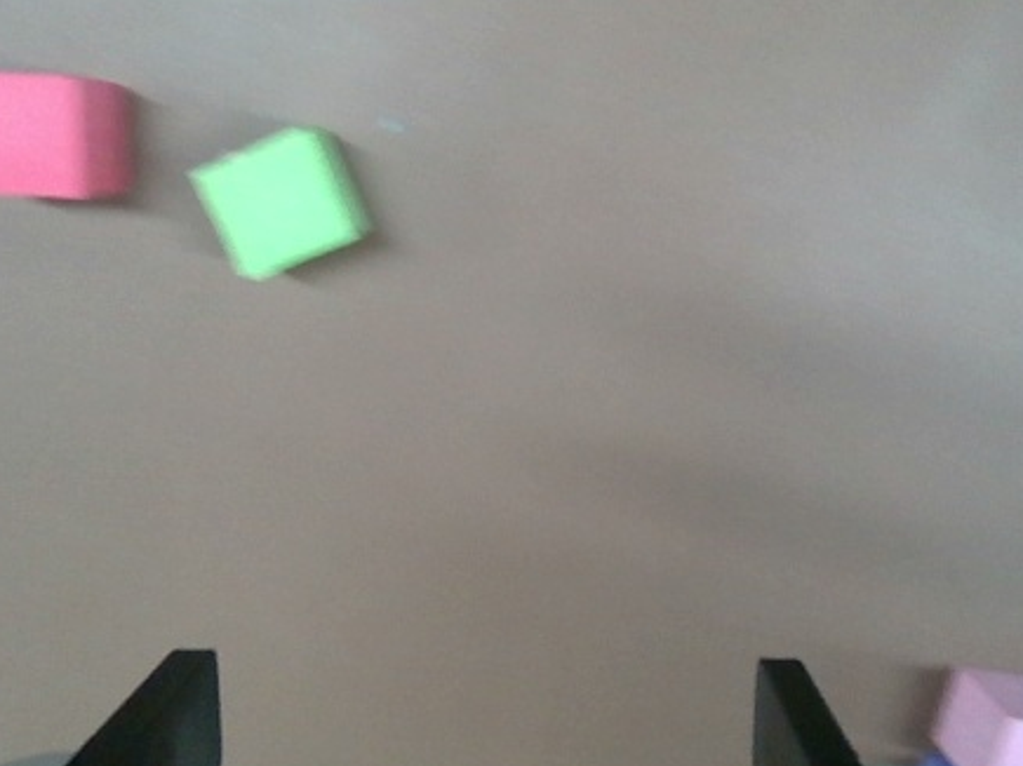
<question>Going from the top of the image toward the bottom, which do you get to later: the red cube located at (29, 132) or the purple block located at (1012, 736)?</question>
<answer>The purple block.</answer>
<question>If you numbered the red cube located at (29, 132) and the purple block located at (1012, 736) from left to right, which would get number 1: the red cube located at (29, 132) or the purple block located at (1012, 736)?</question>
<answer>The red cube.</answer>
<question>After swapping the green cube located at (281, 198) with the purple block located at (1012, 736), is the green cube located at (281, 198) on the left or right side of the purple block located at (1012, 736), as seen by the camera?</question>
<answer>Right.</answer>
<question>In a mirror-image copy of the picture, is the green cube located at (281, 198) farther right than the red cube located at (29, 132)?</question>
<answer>No.</answer>
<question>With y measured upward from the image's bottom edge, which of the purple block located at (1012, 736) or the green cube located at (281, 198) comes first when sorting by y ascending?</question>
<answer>The purple block.</answer>
